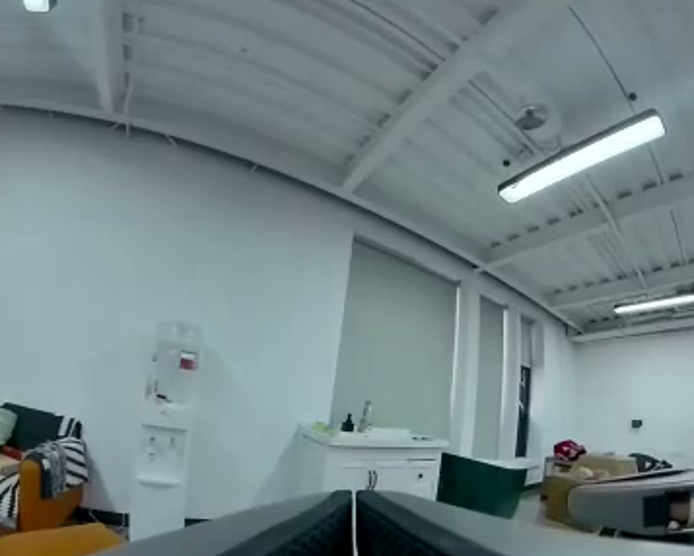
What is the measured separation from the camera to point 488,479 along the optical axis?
1727 mm

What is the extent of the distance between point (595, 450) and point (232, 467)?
524.0 centimetres

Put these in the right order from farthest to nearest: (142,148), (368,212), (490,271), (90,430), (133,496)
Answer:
(490,271)
(368,212)
(142,148)
(90,430)
(133,496)

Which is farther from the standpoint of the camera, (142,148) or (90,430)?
(142,148)

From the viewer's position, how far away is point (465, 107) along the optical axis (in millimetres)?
1778

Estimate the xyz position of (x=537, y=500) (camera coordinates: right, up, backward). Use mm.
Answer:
(2341, -2534, -2467)

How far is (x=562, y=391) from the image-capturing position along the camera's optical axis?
3823 mm

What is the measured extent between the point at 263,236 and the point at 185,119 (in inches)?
40.97

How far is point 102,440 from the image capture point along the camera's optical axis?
4.060 ft

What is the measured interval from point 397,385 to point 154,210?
2.335 m

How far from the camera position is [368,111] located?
1.947 meters

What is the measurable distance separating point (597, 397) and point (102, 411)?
20.123ft

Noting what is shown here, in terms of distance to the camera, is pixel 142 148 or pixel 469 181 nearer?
pixel 142 148

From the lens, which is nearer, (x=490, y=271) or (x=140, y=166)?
(x=140, y=166)

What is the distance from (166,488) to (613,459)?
3700 mm

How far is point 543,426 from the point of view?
3.342m

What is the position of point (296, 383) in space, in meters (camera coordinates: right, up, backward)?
(-0.357, -0.725, -1.924)

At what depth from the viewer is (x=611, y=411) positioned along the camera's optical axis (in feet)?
11.000

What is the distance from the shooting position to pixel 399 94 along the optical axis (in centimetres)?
179.6

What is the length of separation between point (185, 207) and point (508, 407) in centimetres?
395.9

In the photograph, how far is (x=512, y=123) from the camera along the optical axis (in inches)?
70.48

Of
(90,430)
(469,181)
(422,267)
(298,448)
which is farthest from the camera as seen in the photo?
(422,267)

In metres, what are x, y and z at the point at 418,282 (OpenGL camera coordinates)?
(0.723, -0.036, -2.952)
